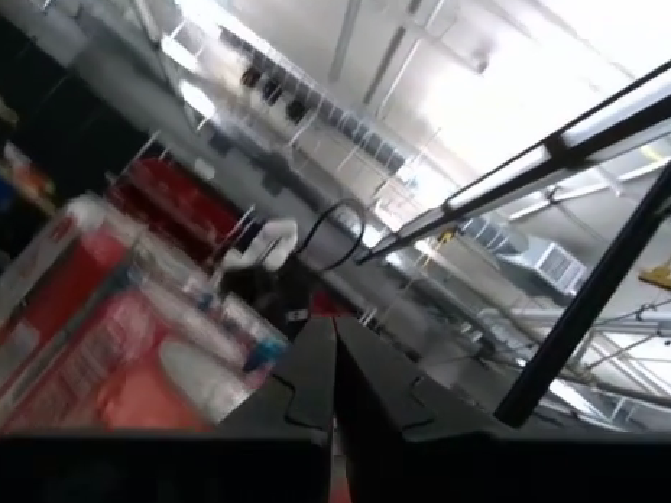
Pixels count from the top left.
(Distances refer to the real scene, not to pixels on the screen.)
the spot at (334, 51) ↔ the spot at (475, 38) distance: 115.6 centimetres.
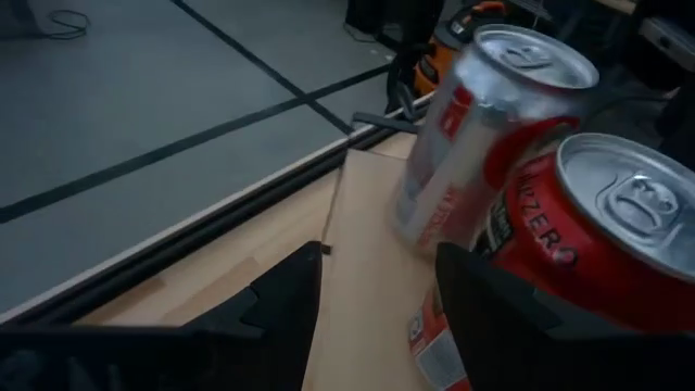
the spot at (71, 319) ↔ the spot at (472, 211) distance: 32.4 centimetres.
